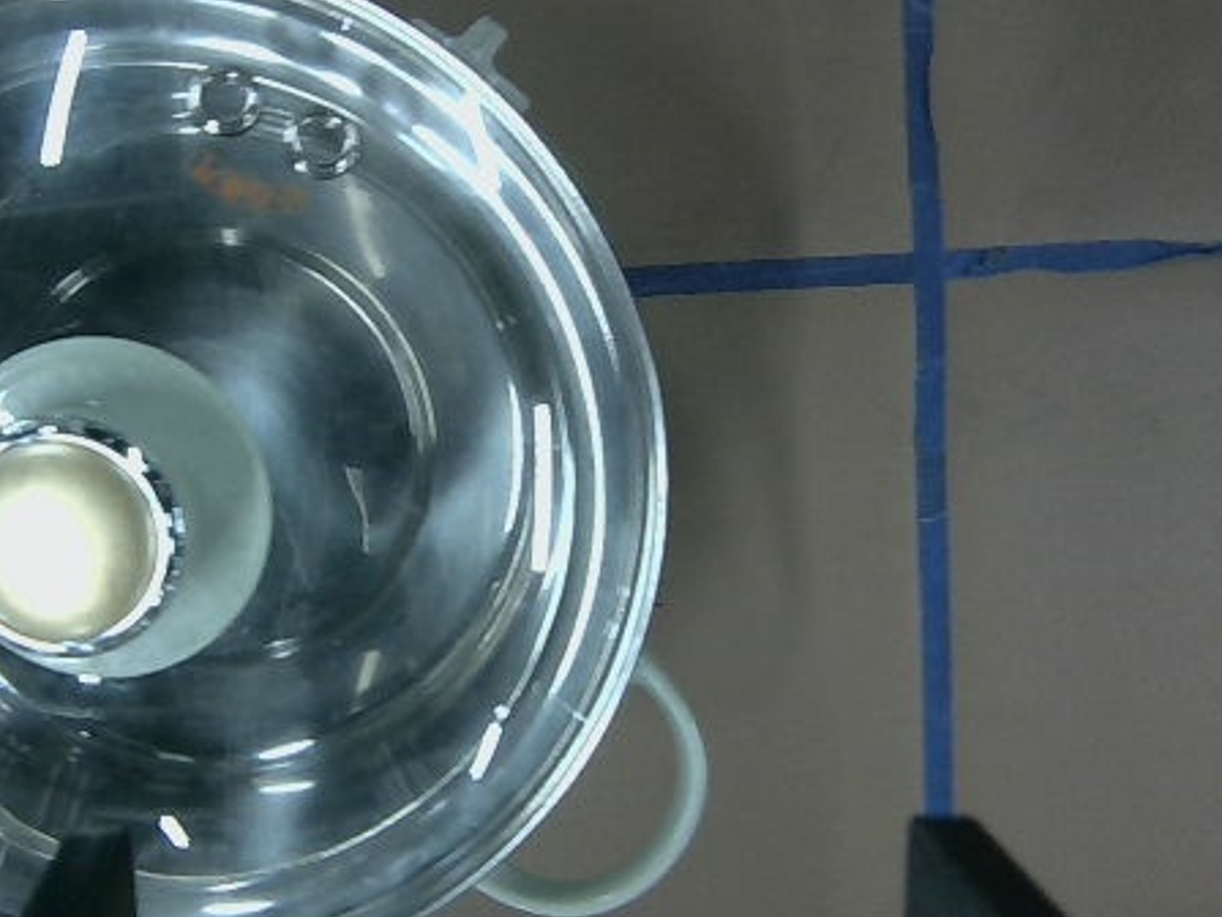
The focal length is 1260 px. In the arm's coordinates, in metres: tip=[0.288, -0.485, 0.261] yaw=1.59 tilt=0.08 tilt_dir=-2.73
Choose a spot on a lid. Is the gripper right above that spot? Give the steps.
Lid: at (135, 413)
Going straight down, the gripper lands at: (484, 581)
Error right in the picture ≈ -0.068 m
Error up in the picture ≈ 0.054 m
Picture right, in the arm's axes = (cos(yaw), sin(yaw)) = (cos(1.59), sin(1.59)) = (-0.019, 1.000)
Picture up, in the arm's axes = (-sin(yaw), cos(yaw)) = (-1.000, -0.019)
Move = error right × picture right + error up × picture up = -0.068 × (-0.019, 1.000) + 0.054 × (-1.000, -0.019) = (-0.053, -0.069) m
Target = tip + move = (0.288, -0.485) + (-0.053, -0.069) = (0.235, -0.554) m
Length of the move = √((-0.053)² + (-0.069)²) = 0.087 m
Lined up (within 0.02 m)? 0.087 ≥ 0.02, so no
